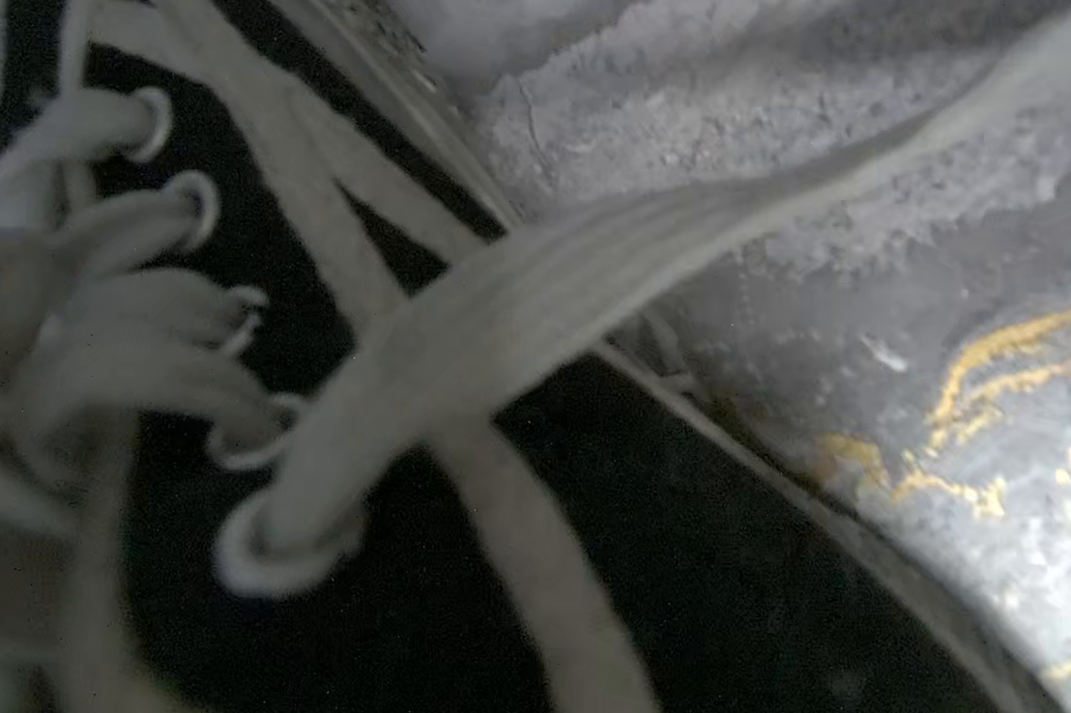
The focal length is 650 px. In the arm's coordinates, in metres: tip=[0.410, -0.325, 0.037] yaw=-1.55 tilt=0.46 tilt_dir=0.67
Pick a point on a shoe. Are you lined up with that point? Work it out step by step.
Shoe: at (449, 627)
Spot straight below the gripper: (599, 579)
Error right in the picture: about 0.000 m
Error up in the picture: about 0.025 m, ignoring height (the point only appears below the landing spot because of the viewpoint)
Picture right, in the arm's axes = (cos(yaw), sin(yaw)) = (cos(-1.55), sin(-1.55)) = (0.021, -1.000)
Picture up, in the arm's axes = (-sin(yaw), cos(yaw)) = (1.000, 0.021)
Move = error right * picture right + error up * picture up = 0.000 * (0.021, -1.000) + 0.025 * (1.000, 0.021) = (0.025, 0.001) m
Target = tip + move = (0.410, -0.325) + (0.025, 0.001) = (0.435, -0.324) m
Length of the move = sqrt(0.025^2 + 0.001^2) = 0.025 m
Lined up (within 0.02 m)? 0.025 >= 0.02, so no
